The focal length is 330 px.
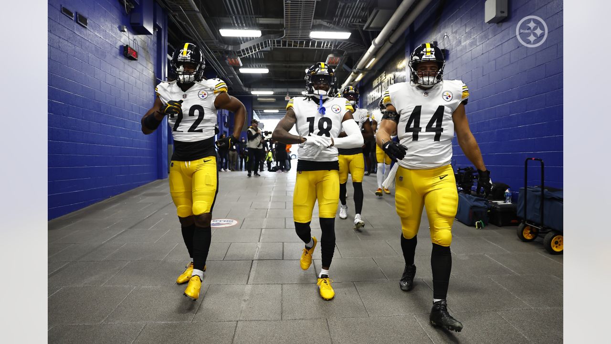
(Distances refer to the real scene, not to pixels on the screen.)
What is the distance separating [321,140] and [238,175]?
1080 cm

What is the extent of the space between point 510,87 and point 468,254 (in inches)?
146

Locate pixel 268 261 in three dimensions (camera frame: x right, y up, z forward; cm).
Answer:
(-42, -100, 369)

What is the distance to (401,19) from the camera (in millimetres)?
10266

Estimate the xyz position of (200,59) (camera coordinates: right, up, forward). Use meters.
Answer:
(-0.97, 1.04, 3.03)

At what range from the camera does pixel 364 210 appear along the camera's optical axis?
646 centimetres

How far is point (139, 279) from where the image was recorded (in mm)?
3143

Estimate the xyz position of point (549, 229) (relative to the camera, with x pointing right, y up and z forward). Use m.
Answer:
(3.07, -0.72, 4.16)

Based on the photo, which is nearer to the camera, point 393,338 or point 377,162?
point 393,338

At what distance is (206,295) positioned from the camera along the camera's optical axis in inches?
111

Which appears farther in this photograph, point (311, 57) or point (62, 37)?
point (311, 57)

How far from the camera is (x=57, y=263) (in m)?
3.53

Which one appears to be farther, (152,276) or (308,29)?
(308,29)

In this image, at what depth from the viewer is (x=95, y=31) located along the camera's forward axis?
676cm

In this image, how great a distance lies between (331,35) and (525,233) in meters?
10.0

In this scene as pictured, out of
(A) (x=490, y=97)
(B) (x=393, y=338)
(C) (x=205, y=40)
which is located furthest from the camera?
(C) (x=205, y=40)

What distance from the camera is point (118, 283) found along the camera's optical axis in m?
3.07

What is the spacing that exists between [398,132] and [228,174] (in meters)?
11.5

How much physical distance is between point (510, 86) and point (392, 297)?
508 cm

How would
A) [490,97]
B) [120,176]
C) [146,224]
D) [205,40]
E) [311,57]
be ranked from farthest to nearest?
[311,57], [205,40], [120,176], [490,97], [146,224]

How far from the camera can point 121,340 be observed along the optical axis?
2156mm

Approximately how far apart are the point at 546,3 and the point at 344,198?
4.36 m

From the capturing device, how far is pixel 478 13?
23.0ft
